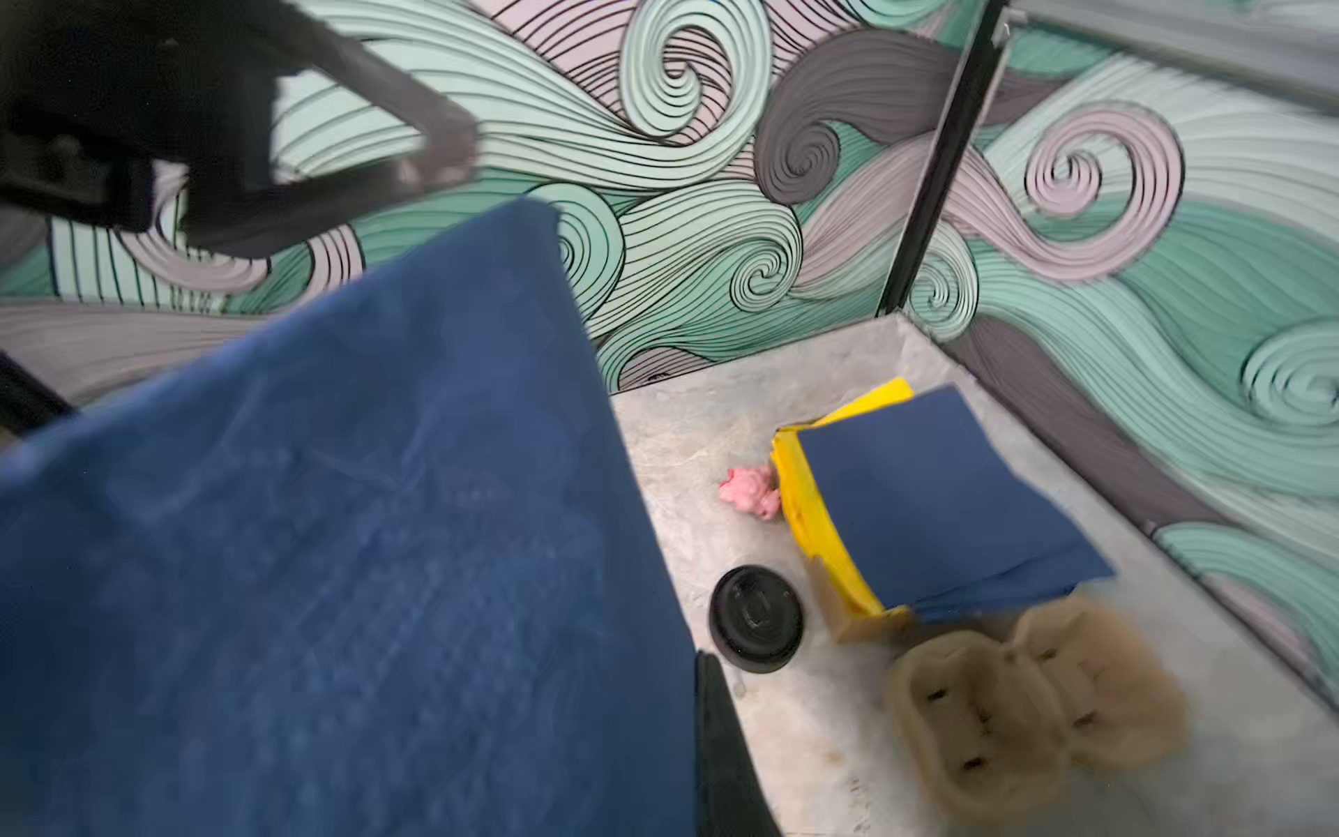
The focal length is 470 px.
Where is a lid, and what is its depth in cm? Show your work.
Location: (755, 617)
Endpoints: (708, 619), (803, 619)
Size in the image = 803 - 708 = 95 px
Actual size ~ 8.6 cm
Depth = focal length * actual size / size in the image = 470 * 8.6 / 95 = 42.5 cm
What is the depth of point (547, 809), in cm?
7.0
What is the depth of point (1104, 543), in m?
0.51
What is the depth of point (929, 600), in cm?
40.5
